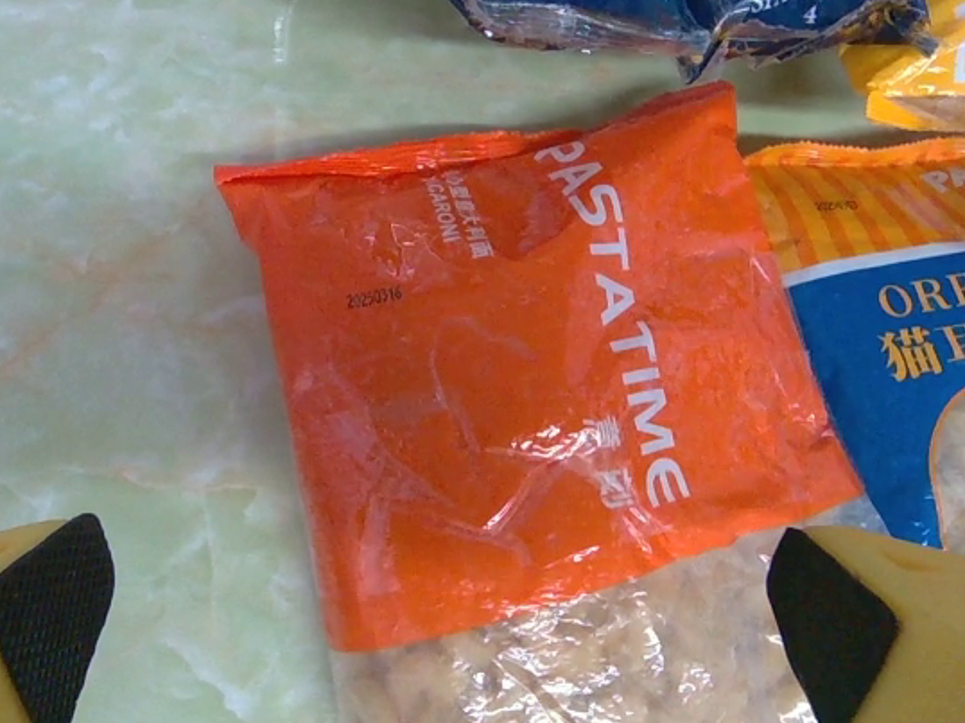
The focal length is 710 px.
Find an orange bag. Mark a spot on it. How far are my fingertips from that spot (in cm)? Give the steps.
Where the fingertips would meet: at (442, 516), depth: about 9.5 cm
Orange bag: at (524, 386), depth: about 19.5 cm
Forward = object depth - fingertip depth = 19.5 - 9.5 = 10.0 cm
Right of the fingertips: about 2.4 cm
Down from the fingertips: about -0.5 cm
Straight-line distance = sqrt(forward^2 + right^2 + down^2) = sqrt(10.0^2 + 2.4^2 + (-0.5)^2) = 10.3 cm
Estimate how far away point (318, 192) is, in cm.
22.0
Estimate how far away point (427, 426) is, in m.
0.191
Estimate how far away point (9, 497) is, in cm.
20.9
